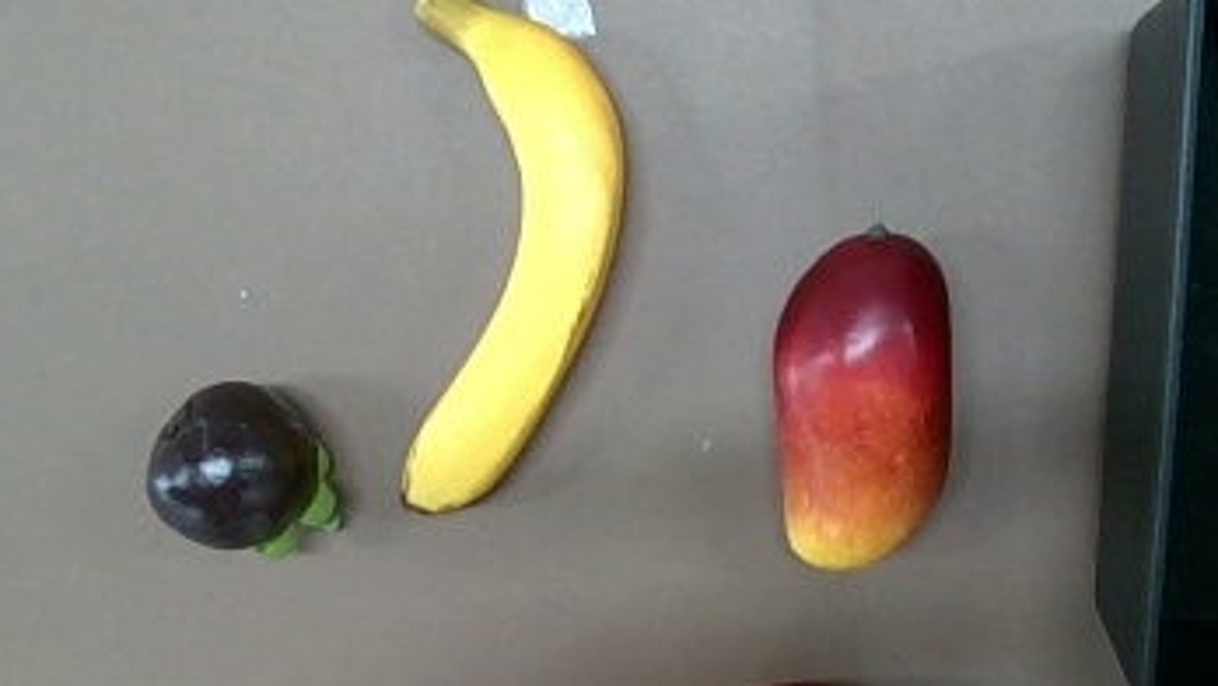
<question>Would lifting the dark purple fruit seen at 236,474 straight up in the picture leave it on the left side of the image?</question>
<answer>Yes</answer>
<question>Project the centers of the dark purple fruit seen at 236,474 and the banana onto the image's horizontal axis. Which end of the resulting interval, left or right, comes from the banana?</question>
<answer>Right</answer>
